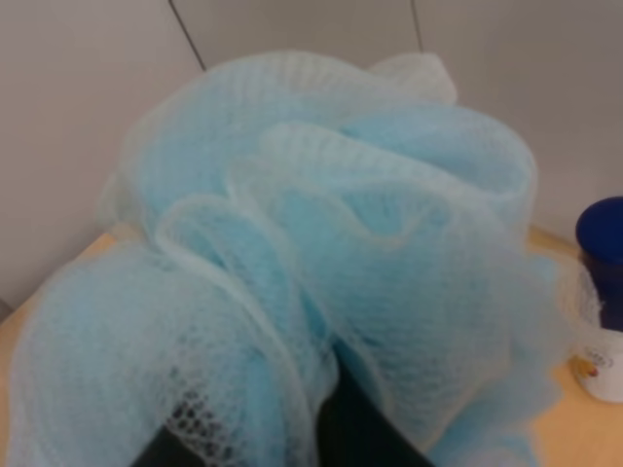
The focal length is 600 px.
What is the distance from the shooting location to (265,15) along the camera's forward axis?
2.018ft

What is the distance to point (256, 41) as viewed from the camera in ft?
2.155

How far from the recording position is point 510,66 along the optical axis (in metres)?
0.468

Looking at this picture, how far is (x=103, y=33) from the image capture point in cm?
66.7

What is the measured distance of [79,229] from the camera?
74.7 centimetres

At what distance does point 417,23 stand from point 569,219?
8.74 inches

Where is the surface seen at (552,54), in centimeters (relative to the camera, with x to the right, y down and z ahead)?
(17.0, -13.9, 43.7)

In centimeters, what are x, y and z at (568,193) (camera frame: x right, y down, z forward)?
(22.2, -4.7, 53.2)

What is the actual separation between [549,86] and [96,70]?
0.484m

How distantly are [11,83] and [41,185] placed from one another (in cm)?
12.3

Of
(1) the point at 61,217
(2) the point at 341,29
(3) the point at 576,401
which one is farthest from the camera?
(1) the point at 61,217

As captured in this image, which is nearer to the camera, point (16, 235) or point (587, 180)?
point (587, 180)

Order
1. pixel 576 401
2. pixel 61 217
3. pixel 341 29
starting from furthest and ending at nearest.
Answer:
pixel 61 217
pixel 341 29
pixel 576 401

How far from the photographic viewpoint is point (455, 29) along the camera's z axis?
18.65 inches

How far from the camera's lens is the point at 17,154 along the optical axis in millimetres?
647

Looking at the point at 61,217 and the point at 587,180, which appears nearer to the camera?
the point at 587,180

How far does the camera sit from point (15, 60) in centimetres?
60.5

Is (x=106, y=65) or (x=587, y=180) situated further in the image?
(x=106, y=65)

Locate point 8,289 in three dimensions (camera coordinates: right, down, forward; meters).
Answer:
(-0.363, 0.051, 0.708)

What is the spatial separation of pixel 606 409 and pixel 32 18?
624 mm

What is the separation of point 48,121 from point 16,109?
0.128ft

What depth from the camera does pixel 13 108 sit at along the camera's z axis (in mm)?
622

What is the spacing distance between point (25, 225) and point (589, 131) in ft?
1.962
